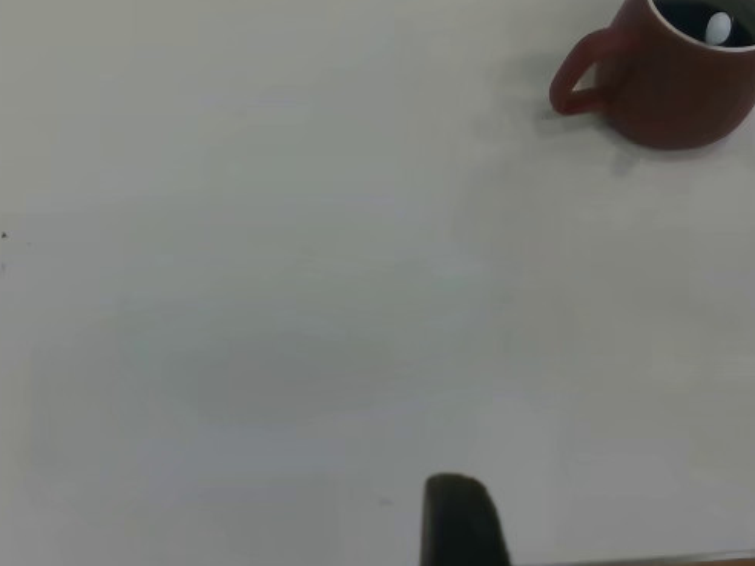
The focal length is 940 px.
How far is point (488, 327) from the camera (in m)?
0.521
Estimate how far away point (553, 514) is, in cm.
47.5
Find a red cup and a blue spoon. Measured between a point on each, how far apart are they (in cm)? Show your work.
Red cup: at (683, 80), depth ≈ 52.8 cm
Blue spoon: at (717, 26), depth ≈ 56.3 cm
Difference across the image ≈ 5.3 cm
Depth difference = 56.3 − 52.8 = 3.5 cm
Total distance = √(difference across the image² + depth difference²) = √(5.3² + 3.5²) = 6.4 cm
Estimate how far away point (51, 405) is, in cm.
49.9
